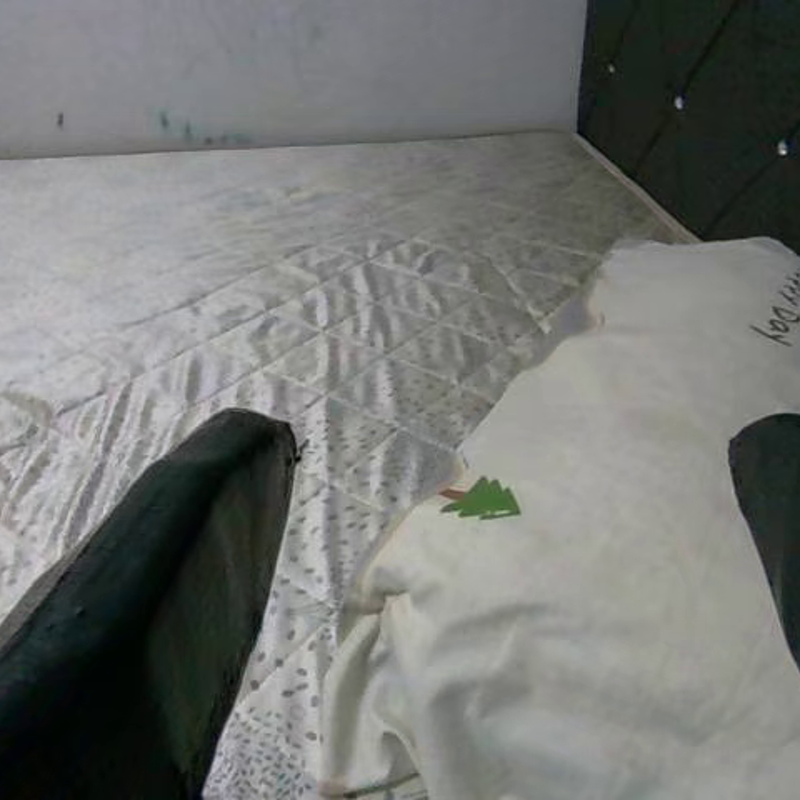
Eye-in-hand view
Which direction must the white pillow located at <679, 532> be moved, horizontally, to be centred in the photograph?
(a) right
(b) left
(b)
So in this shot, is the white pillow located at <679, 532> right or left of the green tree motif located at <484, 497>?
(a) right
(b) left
(a)
